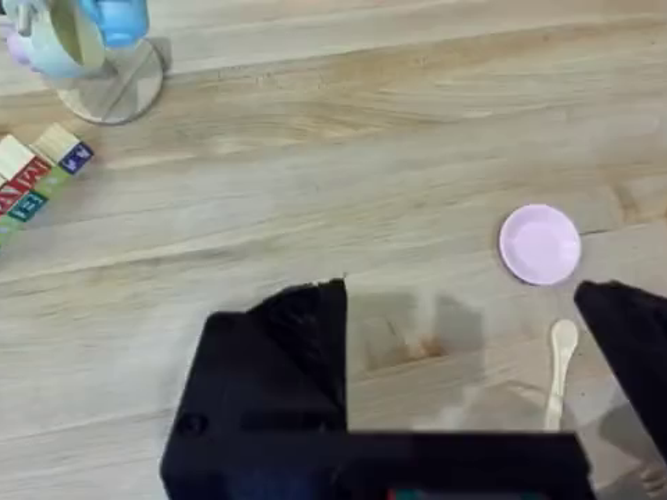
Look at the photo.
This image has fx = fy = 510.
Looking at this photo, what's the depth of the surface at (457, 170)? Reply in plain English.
The depth is 50.5 cm.
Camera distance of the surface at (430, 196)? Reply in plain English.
Maybe 49.8 cm.
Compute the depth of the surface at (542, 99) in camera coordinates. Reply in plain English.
Close to 52.4 cm.
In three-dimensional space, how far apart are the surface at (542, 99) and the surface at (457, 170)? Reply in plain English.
It's about 12.3 cm.
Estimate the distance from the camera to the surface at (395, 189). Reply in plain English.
Depth: 49.8 cm.
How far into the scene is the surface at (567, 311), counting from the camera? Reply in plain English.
The surface at (567, 311) sits about 47.9 cm away.
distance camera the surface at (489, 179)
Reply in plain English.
Somewhere near 50.4 cm.
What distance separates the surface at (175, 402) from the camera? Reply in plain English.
The camera is 44.9 cm from the surface at (175, 402).
